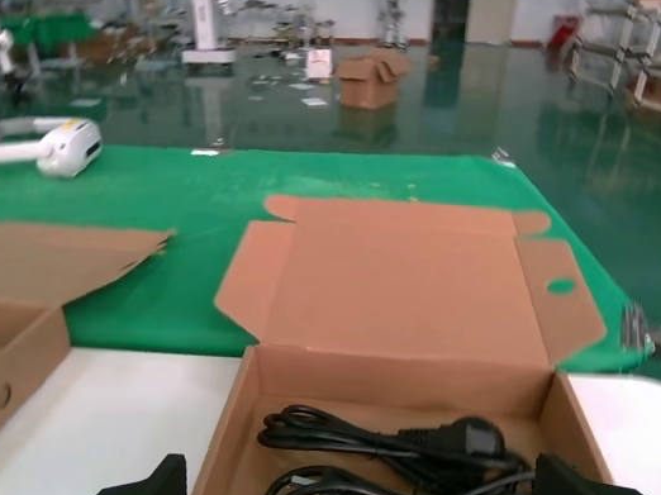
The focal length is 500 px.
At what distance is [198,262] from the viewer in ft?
1.93

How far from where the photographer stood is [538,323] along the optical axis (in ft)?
1.34

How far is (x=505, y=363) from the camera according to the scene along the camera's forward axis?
38.0 cm

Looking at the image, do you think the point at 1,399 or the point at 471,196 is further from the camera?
the point at 471,196

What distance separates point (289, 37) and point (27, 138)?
19.210 feet

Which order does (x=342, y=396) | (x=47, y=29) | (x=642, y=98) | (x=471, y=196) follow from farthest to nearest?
1. (x=47, y=29)
2. (x=642, y=98)
3. (x=471, y=196)
4. (x=342, y=396)

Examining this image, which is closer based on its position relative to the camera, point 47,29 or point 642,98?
point 642,98

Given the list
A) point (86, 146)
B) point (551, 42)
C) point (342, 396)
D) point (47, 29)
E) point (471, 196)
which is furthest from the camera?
point (551, 42)

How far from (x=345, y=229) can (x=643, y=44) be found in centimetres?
474.2

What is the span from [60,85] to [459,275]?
5584mm

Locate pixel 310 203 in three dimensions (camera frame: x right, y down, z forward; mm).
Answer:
(-22, -49, 556)

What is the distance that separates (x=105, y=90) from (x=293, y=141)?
95.72 inches

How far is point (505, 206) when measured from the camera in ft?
2.46

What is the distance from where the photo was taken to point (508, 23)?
6029 millimetres

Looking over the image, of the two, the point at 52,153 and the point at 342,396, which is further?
the point at 52,153

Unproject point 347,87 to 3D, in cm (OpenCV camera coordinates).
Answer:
(13.4, -123.9, 391.0)

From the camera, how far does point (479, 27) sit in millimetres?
6078

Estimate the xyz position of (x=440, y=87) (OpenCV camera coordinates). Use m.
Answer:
(1.060, -1.540, 4.846)

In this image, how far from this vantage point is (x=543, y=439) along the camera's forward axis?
370 mm

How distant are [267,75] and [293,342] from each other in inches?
211.67

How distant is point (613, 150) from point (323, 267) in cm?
389.0

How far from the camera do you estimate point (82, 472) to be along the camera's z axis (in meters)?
0.34

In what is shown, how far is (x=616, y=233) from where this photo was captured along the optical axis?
253.0 centimetres
